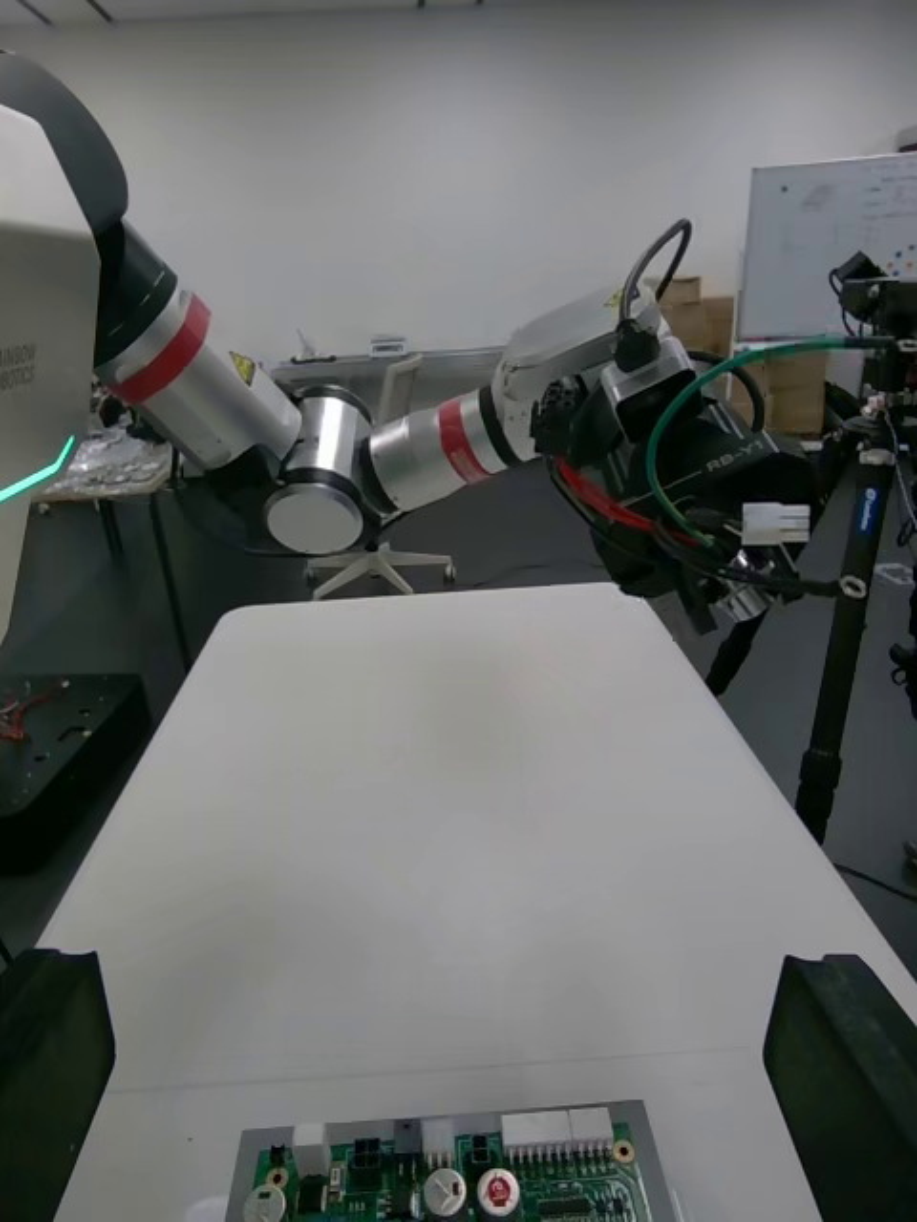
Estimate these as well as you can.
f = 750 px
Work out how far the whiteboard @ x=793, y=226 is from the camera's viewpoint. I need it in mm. 3962 millimetres
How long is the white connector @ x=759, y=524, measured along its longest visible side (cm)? 3.1 centimetres
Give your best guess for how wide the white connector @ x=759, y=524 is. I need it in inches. 0.8 inches
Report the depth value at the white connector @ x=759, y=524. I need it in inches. 14.8 inches
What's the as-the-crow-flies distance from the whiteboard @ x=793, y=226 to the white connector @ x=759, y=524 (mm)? 4448 millimetres
